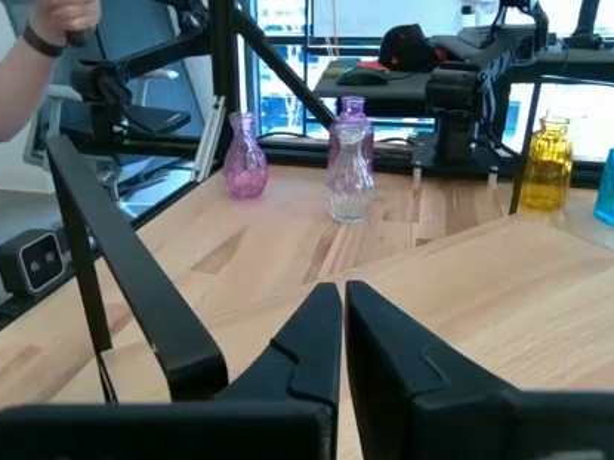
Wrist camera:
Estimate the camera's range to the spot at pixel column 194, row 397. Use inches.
3.4 inches
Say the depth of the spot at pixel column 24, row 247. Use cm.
40.8 centimetres
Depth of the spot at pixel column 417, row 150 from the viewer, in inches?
30.4 inches
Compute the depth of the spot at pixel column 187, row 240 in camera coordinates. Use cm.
53.8 centimetres
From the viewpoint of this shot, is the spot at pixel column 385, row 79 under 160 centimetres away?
yes
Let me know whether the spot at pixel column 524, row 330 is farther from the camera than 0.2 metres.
yes
